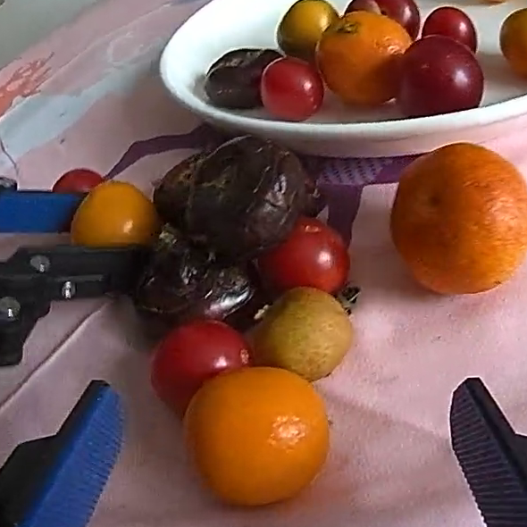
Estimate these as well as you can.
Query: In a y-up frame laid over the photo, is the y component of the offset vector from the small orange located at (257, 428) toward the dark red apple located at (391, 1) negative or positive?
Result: positive
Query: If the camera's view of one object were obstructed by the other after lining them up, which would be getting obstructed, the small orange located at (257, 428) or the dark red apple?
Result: the dark red apple
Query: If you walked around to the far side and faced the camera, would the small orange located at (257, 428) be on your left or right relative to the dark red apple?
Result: right
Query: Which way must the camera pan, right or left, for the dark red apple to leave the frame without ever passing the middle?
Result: left
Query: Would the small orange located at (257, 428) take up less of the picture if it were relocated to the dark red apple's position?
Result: yes
